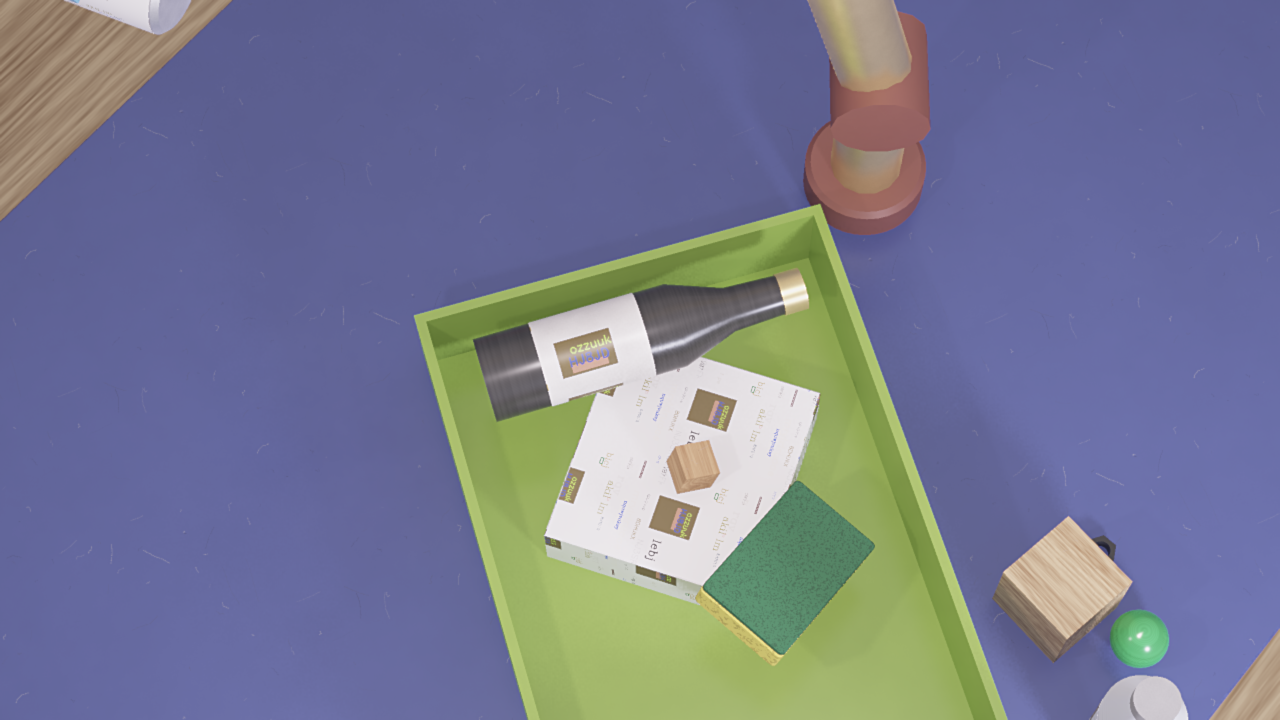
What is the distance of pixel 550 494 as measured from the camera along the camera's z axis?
5.531 feet

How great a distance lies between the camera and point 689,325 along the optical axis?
5.321 feet

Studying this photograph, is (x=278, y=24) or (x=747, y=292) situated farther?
(x=278, y=24)

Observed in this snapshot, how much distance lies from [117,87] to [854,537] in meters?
1.359

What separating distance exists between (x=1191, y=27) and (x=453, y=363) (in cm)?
62.8

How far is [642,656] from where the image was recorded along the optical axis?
1639 mm

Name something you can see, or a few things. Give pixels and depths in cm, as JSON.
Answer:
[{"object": "bottle", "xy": [624, 340], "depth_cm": 161.6}, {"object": "box", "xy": [635, 488], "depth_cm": 163.5}]

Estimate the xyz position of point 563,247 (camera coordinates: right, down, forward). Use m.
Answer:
(-0.057, -0.084, 1.764)

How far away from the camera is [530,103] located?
181.1 centimetres

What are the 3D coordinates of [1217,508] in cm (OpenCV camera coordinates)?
(41.0, 10.5, 167.9)

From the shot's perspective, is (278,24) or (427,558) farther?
(278,24)

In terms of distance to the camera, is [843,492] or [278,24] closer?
[843,492]

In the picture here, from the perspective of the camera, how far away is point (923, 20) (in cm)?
183.5

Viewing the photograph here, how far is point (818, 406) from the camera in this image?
168.3 centimetres

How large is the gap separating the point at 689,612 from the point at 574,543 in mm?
99

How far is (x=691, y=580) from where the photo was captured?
1.609 metres

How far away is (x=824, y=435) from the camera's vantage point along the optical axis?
1.701 m

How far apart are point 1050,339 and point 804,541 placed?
10.71 inches
